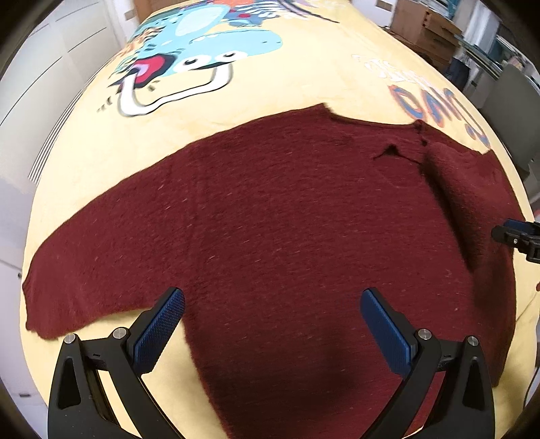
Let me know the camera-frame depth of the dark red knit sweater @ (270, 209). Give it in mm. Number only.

204

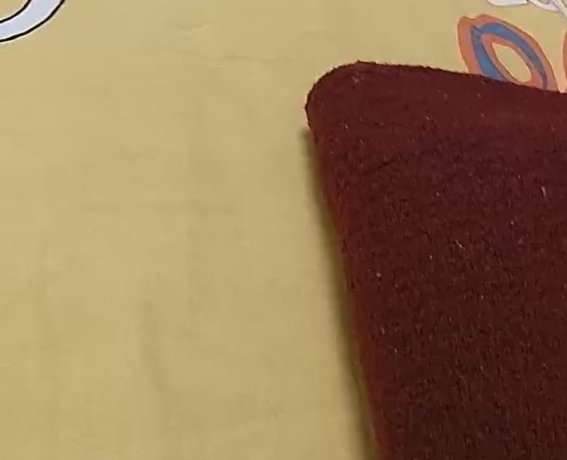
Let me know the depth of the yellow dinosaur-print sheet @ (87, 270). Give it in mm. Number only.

197

